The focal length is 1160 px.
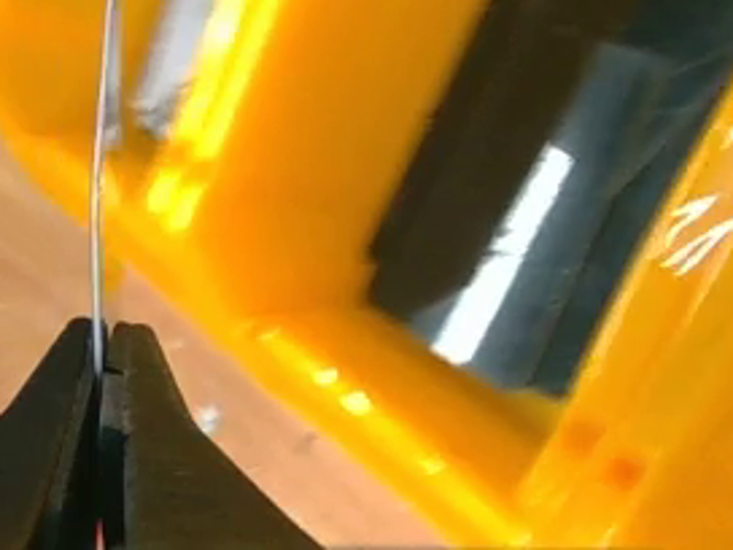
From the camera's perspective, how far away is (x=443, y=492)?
266 millimetres

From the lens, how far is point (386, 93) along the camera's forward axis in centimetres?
29.7

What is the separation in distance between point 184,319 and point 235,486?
11.76 inches

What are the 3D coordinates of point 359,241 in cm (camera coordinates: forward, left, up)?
(31.8, 0.3, 0.9)

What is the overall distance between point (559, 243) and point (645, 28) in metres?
0.05

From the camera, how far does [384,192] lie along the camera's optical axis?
0.32 metres

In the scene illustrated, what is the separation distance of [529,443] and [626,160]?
0.07m

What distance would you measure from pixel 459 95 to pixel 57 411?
0.22 meters

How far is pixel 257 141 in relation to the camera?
275 millimetres

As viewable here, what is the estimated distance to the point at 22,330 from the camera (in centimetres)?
44.3

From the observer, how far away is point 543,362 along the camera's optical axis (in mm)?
286

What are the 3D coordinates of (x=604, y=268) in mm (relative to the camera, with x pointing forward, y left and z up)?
(278, -53, 2)

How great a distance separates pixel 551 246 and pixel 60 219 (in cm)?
21.6

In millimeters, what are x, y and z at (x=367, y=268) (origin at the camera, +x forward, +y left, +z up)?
(323, 1, 2)

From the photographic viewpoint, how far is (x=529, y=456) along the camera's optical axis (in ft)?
0.91

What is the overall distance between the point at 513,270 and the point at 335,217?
48 millimetres

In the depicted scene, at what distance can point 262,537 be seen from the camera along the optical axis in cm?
8.3

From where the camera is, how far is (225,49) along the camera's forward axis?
269mm
